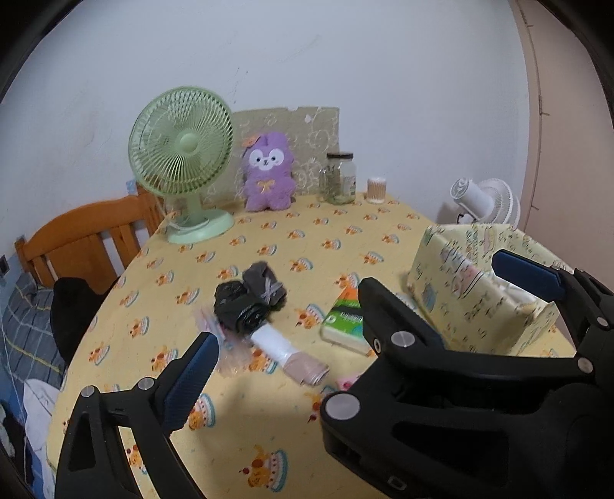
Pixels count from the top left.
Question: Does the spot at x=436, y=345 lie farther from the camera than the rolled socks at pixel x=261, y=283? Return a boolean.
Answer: False

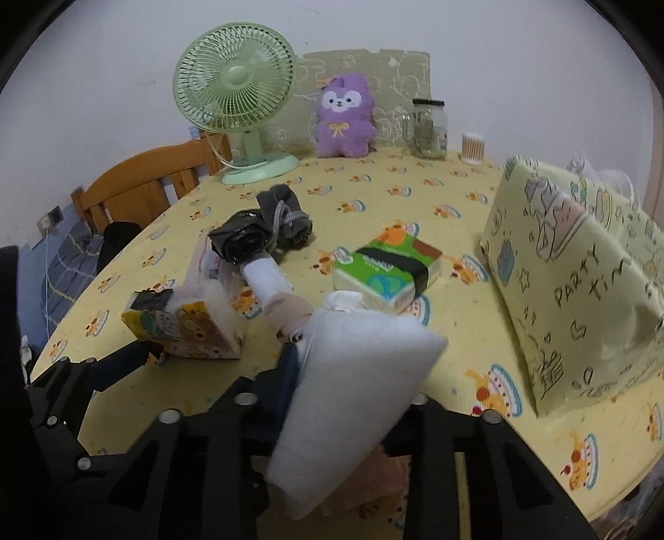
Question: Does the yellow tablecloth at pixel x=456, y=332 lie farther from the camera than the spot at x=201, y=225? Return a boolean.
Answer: False

